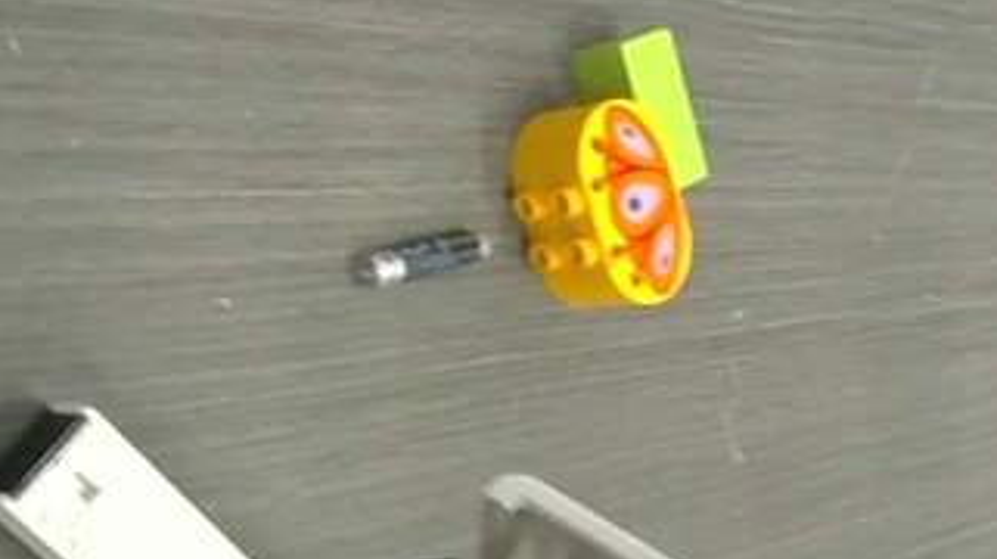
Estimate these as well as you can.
[request] Would you say the orange-yellow toy seen at (594, 197) is wider than 9 centimeters? Write 1 for yes and 0 for no.
[reply] 0
[request] Is the lime-green block seen at (632, 66) farther from the camera than the white strip seen at (100, 517), or is it the other way around?
[reply] lime-green block
[request] Tell me the distance between the camera and the orange-yellow toy seen at (594, 197). Report lengths in cm. Leave out the unit.
[reply] 40
